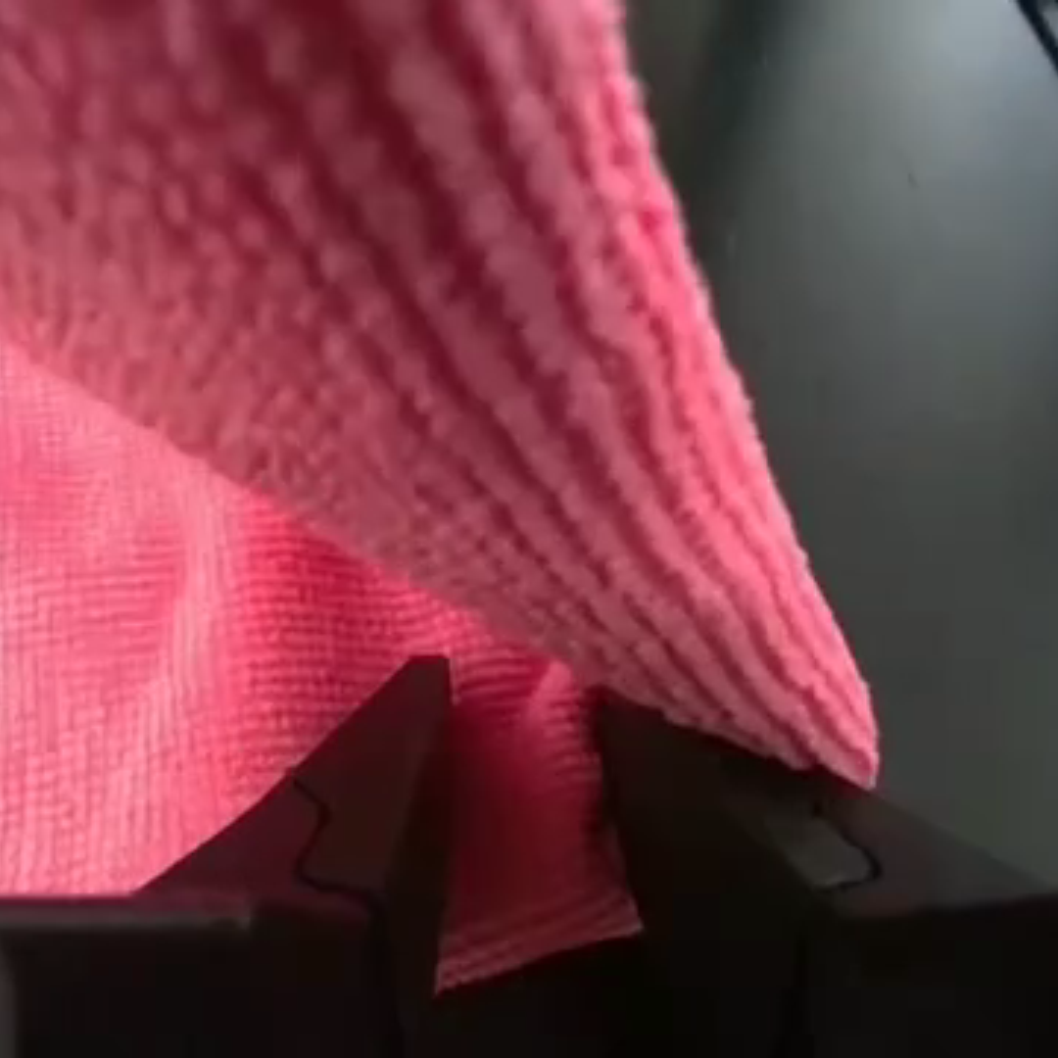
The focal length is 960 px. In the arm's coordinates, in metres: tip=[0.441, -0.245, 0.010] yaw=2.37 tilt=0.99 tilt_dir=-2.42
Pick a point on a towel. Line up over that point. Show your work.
Towel: at (377, 265)
Spot straight below the gripper: (534, 704)
Error right in the picture: about -0.021 m
Error up in the picture: about -0.007 m (measured in the arm's xy plane; from this camera angle, the point appears above the landing spot)
Picture right, in the arm's axes = (cos(yaw), sin(yaw)) = (cos(2.37), sin(2.37)) = (-0.717, 0.697)
Picture up, in the arm's axes = (-sin(yaw), cos(yaw)) = (-0.697, -0.717)
Move = error right * picture right + error up * picture up = -0.021 * (-0.717, 0.697) + (-0.007) * (-0.697, -0.717) = (0.020, -0.010) m
New position = tip + move = (0.441, -0.245) + (0.020, -0.010) = (0.461, -0.255) m
Length of the move = sqrt(0.020^2 + (-0.010)^2) = 0.022 m
Lined up before moving (within 0.02 m)? 0.022 >= 0.02, so no
